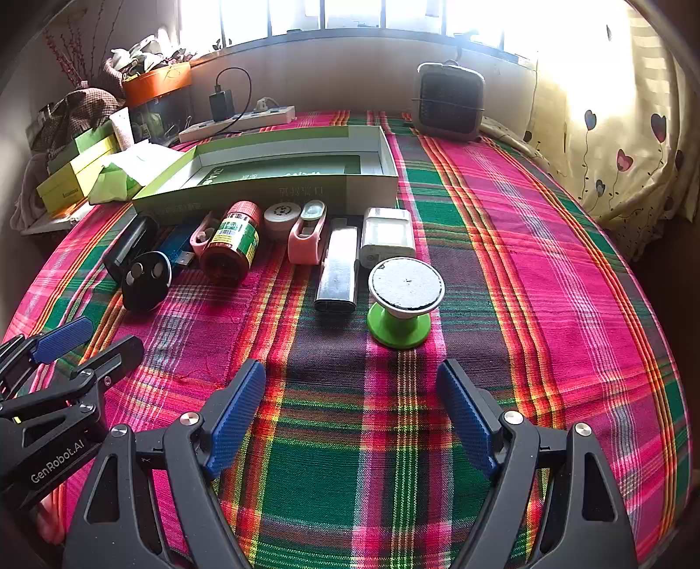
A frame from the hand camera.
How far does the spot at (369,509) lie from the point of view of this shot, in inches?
Looks like 3.2 inches.

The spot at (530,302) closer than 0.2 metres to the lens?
yes

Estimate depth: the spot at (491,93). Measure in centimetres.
Its depth is about 43.4 centimetres.

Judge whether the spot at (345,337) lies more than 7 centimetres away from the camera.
yes

